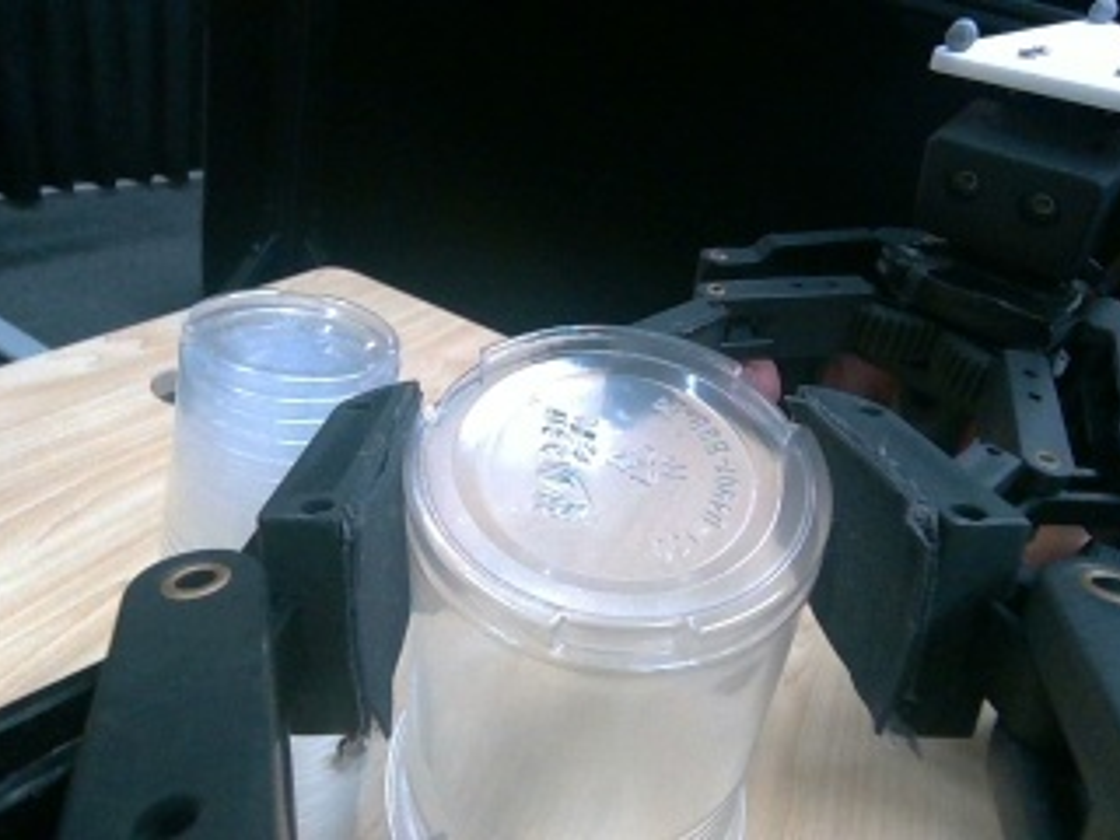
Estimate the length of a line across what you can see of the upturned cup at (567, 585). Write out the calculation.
Physical span ≈ 4.4 cm
Edges: (411, 576), (805, 600)
Span in pixels = sqrt((805 - 411)^2 + (600 - 576)^2) = 395 px
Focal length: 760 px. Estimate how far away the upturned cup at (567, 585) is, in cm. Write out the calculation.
Depth = focal length * physical span / span in pixels = 760 * 4.4 / 395 = 8.5 cm
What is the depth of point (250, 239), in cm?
153.7
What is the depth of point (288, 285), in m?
0.638
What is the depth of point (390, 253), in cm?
144.8
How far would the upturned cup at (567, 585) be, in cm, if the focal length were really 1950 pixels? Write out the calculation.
Depth = focal length * physical span / span in pixels = 1950 * 4.4 / 395 = 21.7 cm
